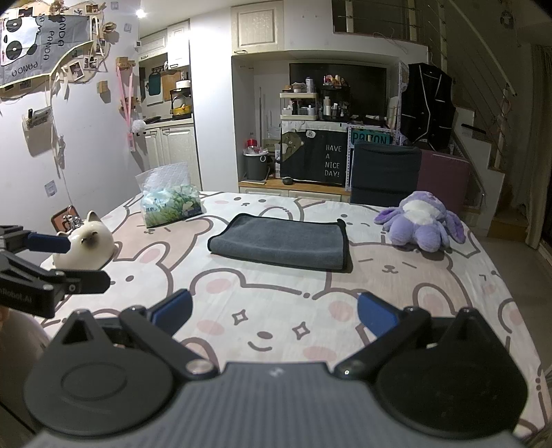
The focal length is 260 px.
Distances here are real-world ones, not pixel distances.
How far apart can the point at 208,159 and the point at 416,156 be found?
1.93 m

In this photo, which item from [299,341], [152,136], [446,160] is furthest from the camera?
[152,136]

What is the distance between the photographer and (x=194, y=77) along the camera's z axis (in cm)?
202.4

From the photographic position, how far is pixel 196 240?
615mm

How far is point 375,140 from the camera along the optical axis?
6.432 ft

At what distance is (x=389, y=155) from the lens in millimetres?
1210

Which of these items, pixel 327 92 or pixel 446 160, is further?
pixel 327 92

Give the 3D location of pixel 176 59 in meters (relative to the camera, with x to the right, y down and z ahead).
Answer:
(-0.987, -1.733, 1.981)

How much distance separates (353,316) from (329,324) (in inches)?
1.69

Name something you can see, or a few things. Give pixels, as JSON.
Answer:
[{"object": "small bright ceiling lamp", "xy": [139, 13]}]

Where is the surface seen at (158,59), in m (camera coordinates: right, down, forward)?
(-1.344, -2.006, 2.211)

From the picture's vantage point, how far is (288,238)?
595mm

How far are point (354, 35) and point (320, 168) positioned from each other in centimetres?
126.3

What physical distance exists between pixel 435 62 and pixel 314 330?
2244 millimetres

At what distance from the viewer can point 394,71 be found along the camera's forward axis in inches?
67.80

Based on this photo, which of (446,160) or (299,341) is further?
(446,160)

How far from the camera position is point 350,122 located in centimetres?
203.9

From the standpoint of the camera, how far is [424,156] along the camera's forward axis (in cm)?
162.7
